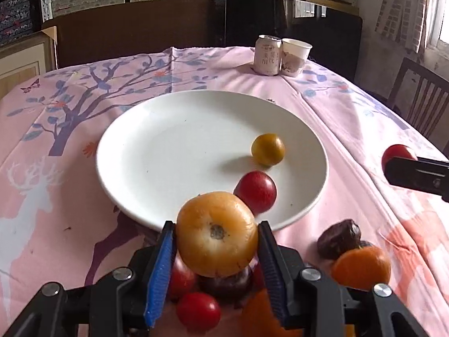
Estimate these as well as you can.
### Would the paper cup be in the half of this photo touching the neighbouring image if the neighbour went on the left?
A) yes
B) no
B

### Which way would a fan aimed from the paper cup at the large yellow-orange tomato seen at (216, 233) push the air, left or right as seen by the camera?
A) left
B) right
A

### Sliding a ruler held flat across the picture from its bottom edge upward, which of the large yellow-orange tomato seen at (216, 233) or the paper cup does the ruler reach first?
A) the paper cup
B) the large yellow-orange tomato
B

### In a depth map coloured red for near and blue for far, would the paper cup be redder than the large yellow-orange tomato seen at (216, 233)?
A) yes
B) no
B

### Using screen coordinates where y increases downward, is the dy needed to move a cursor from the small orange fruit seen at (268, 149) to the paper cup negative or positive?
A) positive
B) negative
B

